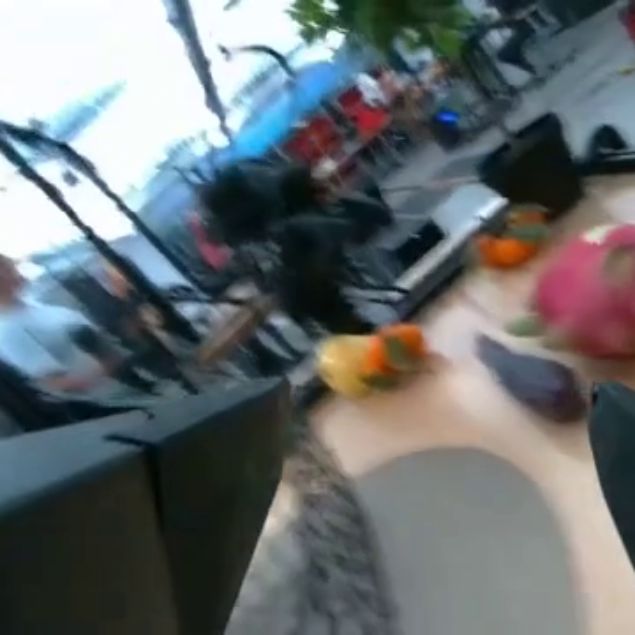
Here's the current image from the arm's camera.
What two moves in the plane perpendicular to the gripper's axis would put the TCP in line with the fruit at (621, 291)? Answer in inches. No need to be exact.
6 inches right, 2 inches down.
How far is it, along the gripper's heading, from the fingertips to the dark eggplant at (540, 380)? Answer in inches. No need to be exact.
About 11 inches.
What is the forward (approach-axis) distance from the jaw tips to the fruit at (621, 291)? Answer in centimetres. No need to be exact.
About 25 centimetres.
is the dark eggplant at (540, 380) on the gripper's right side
Yes.
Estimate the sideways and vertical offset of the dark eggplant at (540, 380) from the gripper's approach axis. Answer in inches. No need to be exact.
4 inches right, 5 inches down.
